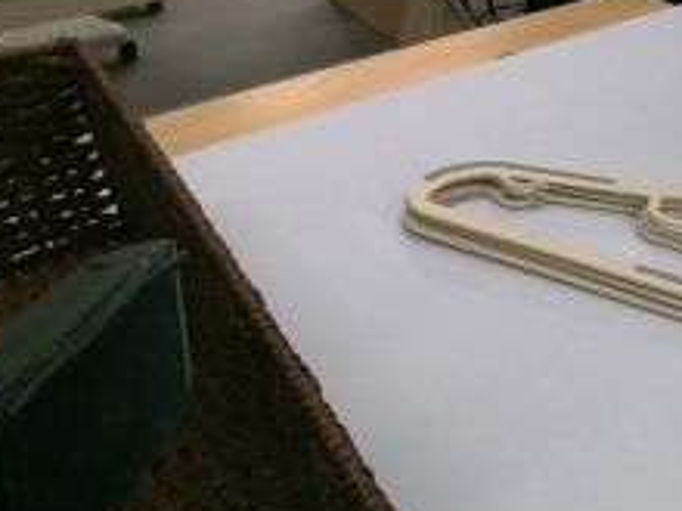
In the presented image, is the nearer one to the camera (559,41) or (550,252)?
(550,252)

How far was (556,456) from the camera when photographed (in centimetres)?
28.5

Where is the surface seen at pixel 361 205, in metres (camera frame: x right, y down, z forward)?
(0.014, -0.031, 0.420)

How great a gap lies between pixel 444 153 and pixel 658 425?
0.24m

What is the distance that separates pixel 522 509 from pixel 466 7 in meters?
1.85

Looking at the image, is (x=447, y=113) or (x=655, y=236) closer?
(x=655, y=236)

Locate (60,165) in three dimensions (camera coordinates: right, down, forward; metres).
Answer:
(-0.145, -0.047, 0.366)

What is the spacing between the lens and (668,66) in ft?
1.80

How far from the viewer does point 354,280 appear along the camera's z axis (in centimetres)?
37.2

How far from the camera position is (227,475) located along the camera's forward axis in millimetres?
282

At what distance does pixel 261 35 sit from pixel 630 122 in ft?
5.59

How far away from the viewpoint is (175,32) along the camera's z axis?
2.05 meters

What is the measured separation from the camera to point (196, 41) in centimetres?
200.2

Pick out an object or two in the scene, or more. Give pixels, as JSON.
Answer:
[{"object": "hanger", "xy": [593, 261]}]

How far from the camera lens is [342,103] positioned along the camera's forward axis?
55.4cm

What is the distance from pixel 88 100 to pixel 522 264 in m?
0.24

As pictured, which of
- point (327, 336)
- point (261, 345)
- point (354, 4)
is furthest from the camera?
point (354, 4)

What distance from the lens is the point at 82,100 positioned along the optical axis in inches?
13.87
